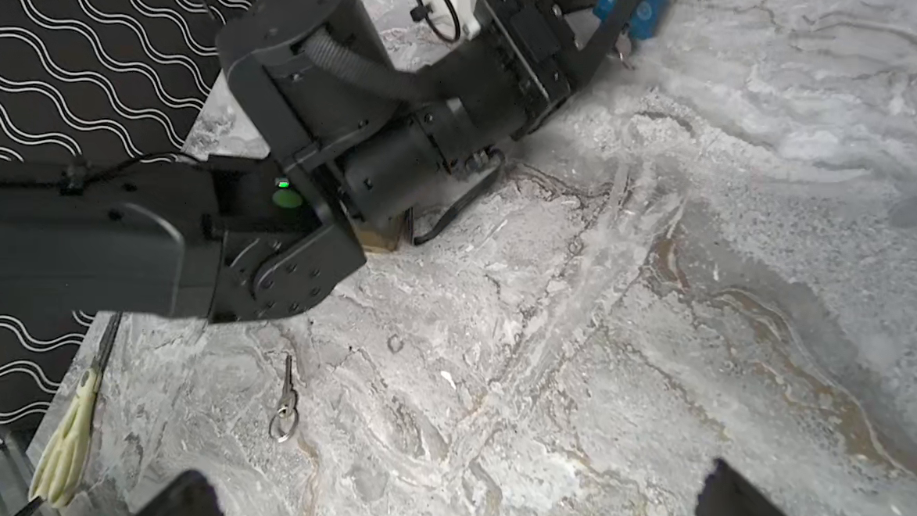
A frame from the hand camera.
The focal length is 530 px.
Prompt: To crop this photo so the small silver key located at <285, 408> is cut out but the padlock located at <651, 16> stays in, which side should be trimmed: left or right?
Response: left

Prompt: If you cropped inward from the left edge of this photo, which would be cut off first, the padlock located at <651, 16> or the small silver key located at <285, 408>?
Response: the small silver key

